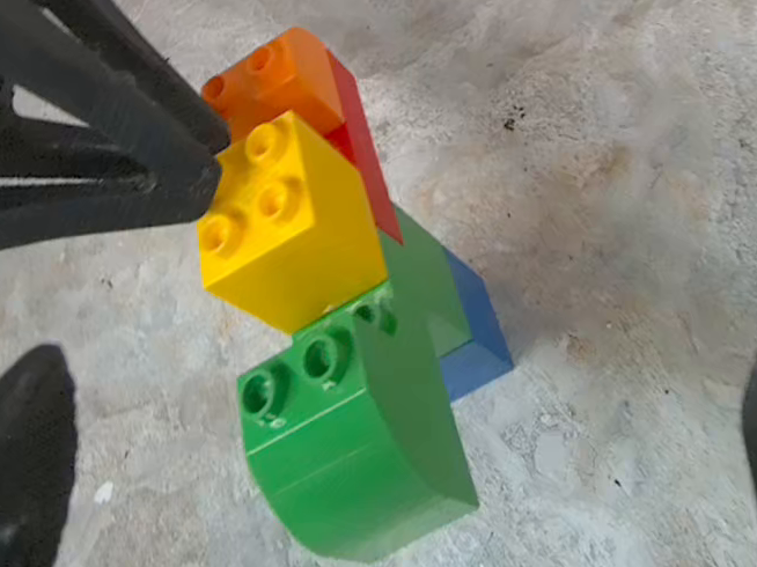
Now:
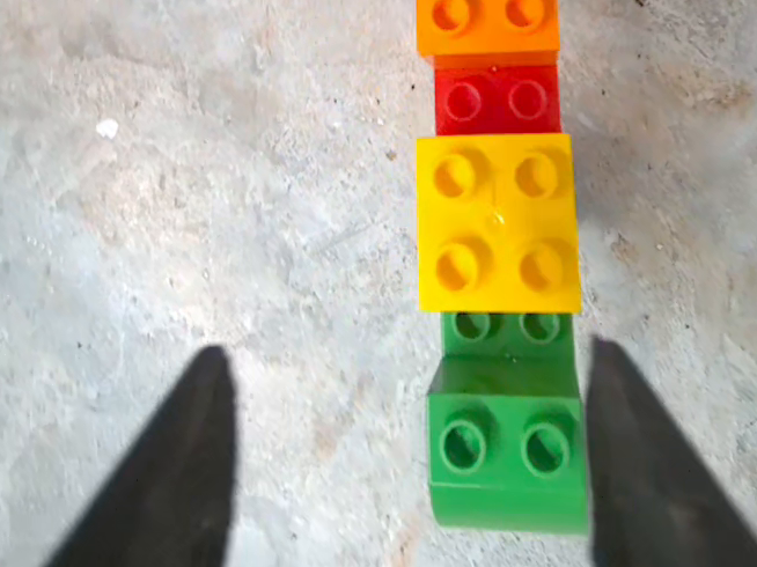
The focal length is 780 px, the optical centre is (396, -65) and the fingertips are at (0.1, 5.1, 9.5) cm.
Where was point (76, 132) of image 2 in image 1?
[77, 513]
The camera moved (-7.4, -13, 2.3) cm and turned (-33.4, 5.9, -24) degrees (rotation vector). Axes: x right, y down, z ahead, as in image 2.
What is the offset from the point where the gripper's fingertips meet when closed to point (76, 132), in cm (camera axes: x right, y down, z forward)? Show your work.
In image 1: (77, 513)
Lens distortion: small
Without the rotation = (77, 513) rotated by (33.4, -5.9, 24) degrees = (-58, -162)
Disparity in y = -162 - 132 = -294 px
Pixels from centre = -162 - (-65) = -97 px
Depth = (focal length · move down - pixels from centre · move ahead) / disparity = (780 · (-13) - (-97) · 2.3) / (-294) = (-10140 - (-223.1)) / (-294) = -9916.9 / (-294) = 33.7 cm
Right of the camera ≈ -13.8 cm
Down from the camera ≈ 7.9 cm
From the fingertips = (right, down, depth) - fingertips = (-13.8, 7.9, 33.7) - (0.1, 5.1, 9.5) = (-13.9, 2.8, 24.2) cm
If I closed now, would that point be between the fingertips? no
